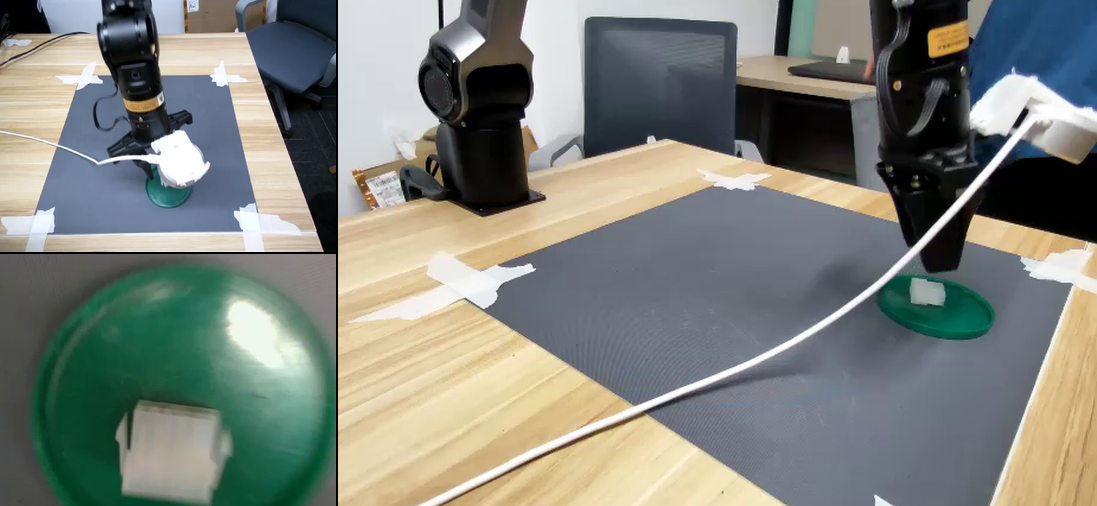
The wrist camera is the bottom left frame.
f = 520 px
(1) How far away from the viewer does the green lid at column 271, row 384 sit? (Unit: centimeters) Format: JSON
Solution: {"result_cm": 16.4}
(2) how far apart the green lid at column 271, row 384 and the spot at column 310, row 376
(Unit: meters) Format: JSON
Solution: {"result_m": 0.013}
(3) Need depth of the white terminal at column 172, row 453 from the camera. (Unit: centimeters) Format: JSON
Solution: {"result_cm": 15.6}
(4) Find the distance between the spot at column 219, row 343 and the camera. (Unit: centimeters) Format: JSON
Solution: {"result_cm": 16.1}
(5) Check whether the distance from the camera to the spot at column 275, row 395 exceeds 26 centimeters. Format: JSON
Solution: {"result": false}
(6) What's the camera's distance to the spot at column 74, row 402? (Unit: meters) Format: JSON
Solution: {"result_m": 0.168}
